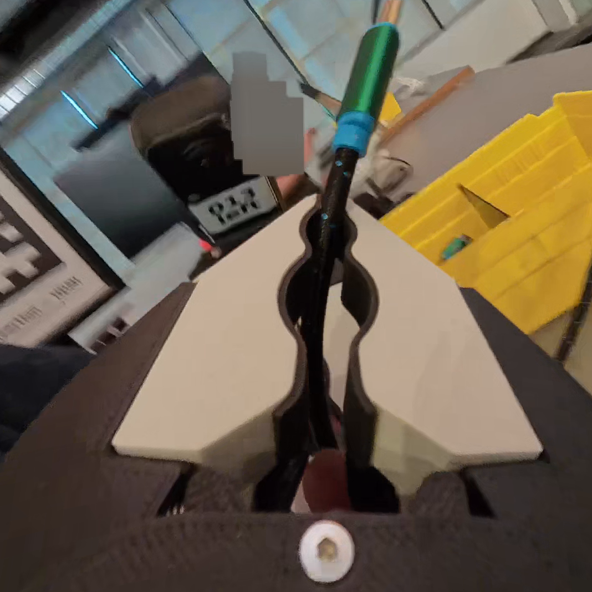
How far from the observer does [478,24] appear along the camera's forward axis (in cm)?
444.5

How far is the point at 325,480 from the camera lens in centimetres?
15.0

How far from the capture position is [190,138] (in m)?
0.17

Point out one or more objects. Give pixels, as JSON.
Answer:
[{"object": "cable", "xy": [332, 214]}]

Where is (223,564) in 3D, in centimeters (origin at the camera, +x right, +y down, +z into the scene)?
(-0.7, 2.8, 5.3)

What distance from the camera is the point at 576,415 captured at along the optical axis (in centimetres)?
6.9

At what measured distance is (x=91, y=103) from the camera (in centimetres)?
493.5

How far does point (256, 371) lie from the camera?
7.8cm

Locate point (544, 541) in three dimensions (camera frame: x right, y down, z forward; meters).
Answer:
(0.030, 0.029, 0.056)

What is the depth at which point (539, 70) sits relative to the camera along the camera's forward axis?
40.45 inches

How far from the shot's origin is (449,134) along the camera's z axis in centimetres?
112.8
